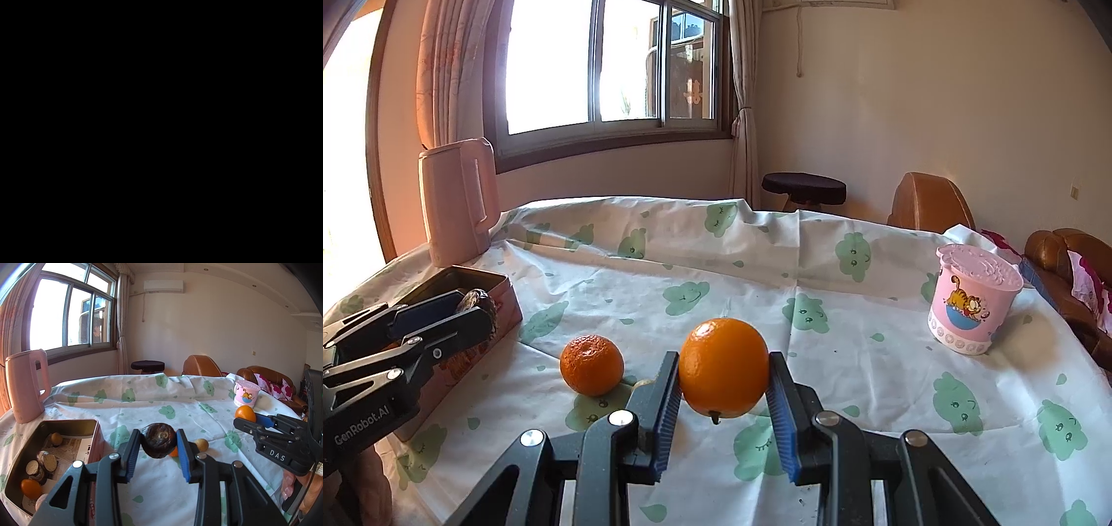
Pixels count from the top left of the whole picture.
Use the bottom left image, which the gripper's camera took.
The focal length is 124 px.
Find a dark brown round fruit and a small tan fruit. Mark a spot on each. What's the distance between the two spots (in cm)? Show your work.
Dark brown round fruit: pixel (158, 442), depth ~ 11.1 cm
Small tan fruit: pixel (202, 444), depth ~ 20.2 cm
Difference across the image ~ 8.7 cm
Depth difference = 20.2 - 11.1 = 9.1 cm
Straight-line distance = sqrt(difference across the image**2 + depth difference**2) = sqrt(8.7**2 + 9.1**2) = 12.6 cm
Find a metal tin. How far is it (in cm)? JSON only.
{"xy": [70, 425], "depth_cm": 20.0}
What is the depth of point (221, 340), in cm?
206.5
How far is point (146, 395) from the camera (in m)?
0.387
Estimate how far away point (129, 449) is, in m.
0.085
